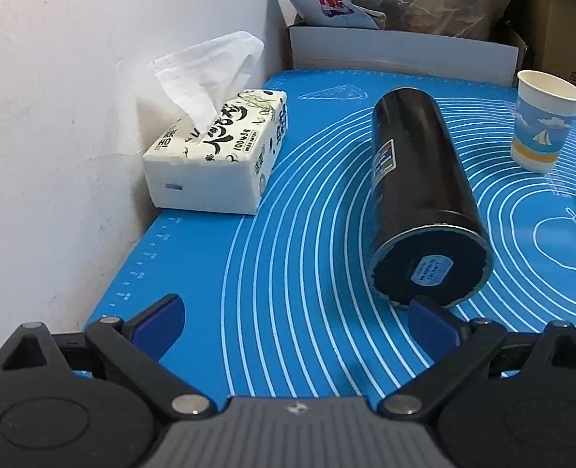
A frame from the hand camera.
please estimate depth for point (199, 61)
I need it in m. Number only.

0.261

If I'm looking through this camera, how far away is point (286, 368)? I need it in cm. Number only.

18.3

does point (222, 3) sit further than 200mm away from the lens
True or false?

True.

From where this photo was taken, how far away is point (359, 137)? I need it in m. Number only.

0.352

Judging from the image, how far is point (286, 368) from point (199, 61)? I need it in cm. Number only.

23.5

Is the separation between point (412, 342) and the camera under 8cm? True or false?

False.

